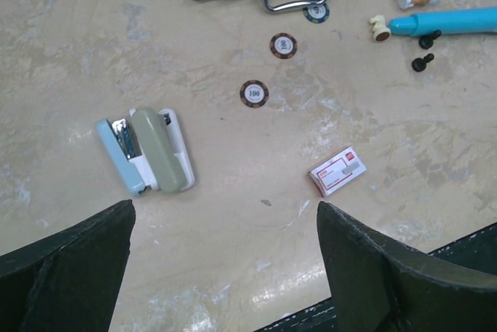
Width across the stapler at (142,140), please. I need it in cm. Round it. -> Around 9 centimeters.
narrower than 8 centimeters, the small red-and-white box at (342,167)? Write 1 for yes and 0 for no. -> 1
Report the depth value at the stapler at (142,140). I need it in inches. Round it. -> Around 15 inches.
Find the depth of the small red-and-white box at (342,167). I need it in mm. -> Around 428 millimeters.
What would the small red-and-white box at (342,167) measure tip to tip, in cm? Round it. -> Around 7 centimeters.
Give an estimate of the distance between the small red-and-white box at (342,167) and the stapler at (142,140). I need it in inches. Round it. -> Around 10 inches.
